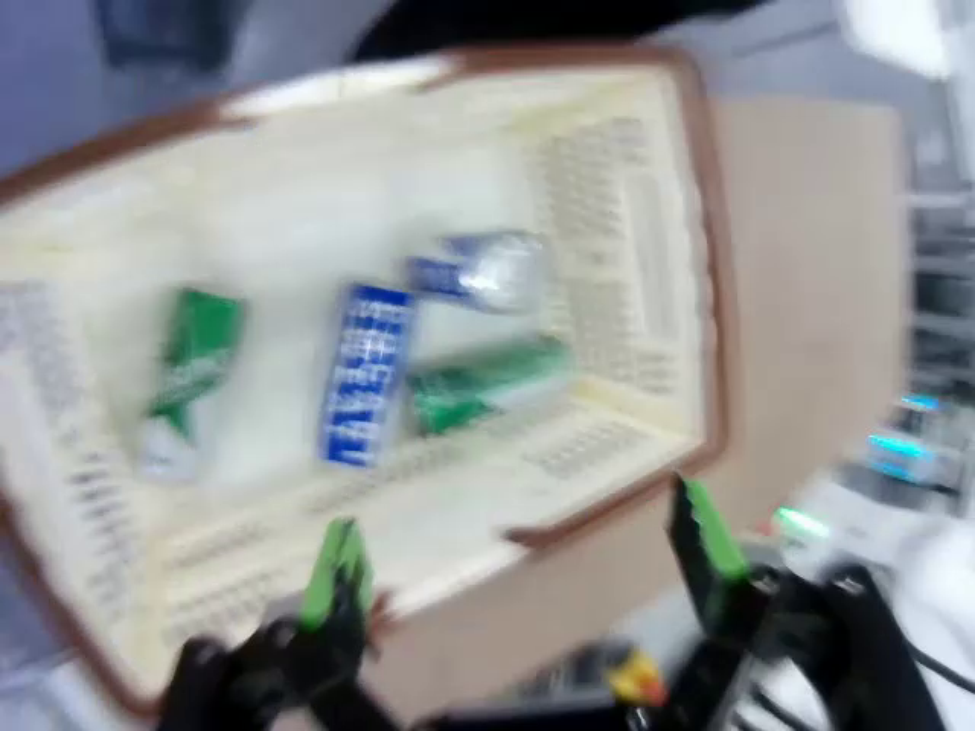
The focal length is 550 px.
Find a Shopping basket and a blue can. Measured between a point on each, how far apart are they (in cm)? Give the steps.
Shopping basket: at (671, 274), depth ≈ 31.9 cm
Blue can: at (367, 373), depth ≈ 38.7 cm
Gap in the image plane ≈ 20.5 cm
Depth gap = 38.7 - 31.9 = 6.8 cm
Distance = sqrt(gap in the image plane^2 + depth gap^2) = sqrt(20.5^2 + 6.8^2) = 21.6 cm
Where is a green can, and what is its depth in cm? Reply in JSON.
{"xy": [188, 373], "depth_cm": 34.2}
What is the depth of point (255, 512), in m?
0.390
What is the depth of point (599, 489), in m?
0.318
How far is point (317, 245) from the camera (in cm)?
39.6
